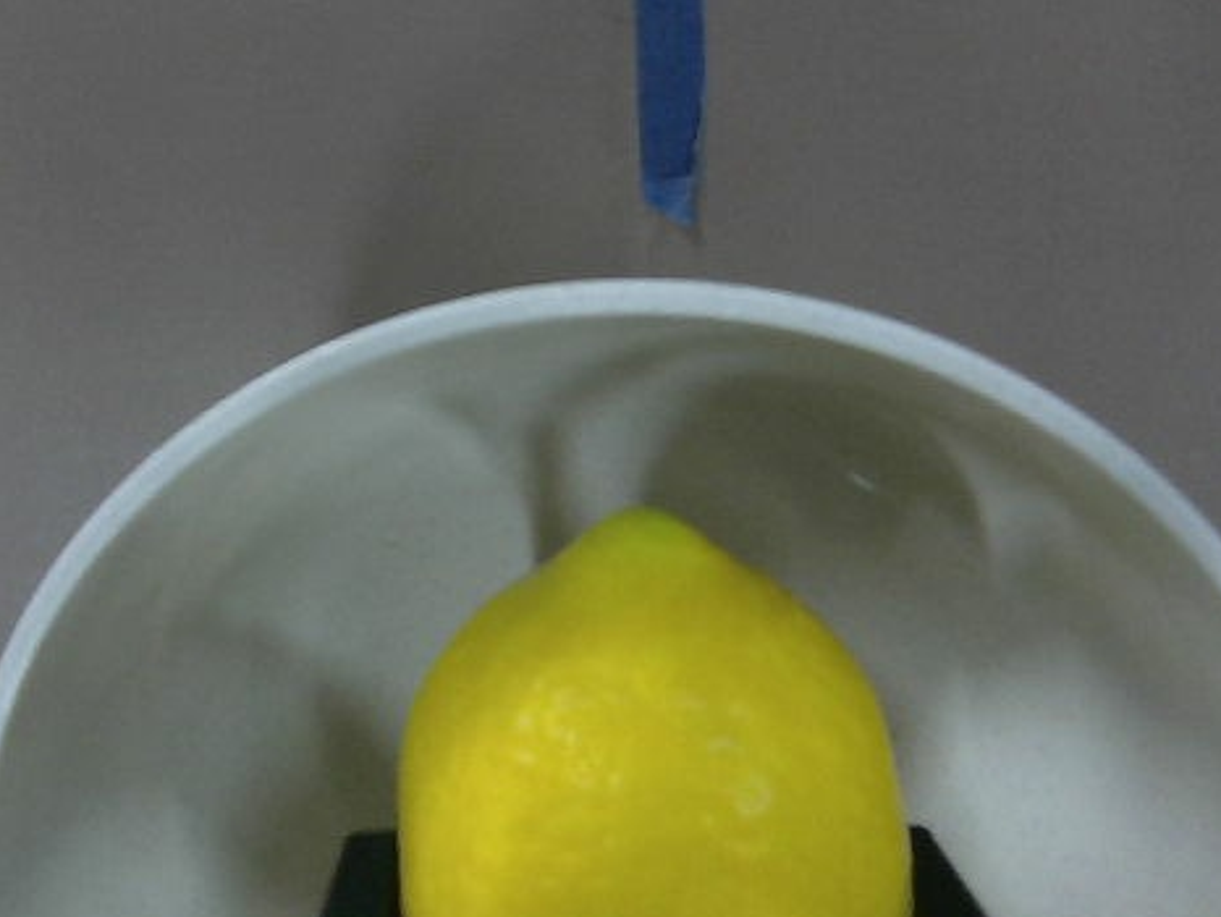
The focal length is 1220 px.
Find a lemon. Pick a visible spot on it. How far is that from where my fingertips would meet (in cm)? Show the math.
Where the fingertips would meet: pixel (634, 892), depth ≈ 16.0 cm
Lemon: pixel (658, 879), depth ≈ 13.6 cm
Ahead = object depth − fingertip depth = 13.6 − 16.0 = -2.4 cm
Right of the fingertips ≈ 0.1 cm
Down from the fingertips ≈ -1.0 cm
Total distance = √(ahead² + right² + down²) = √((-2.4)² + 0.1² + (-1.0)²) = 2.6 cm
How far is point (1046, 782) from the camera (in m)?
0.172
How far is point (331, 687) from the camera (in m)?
0.190
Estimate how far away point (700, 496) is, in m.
0.190
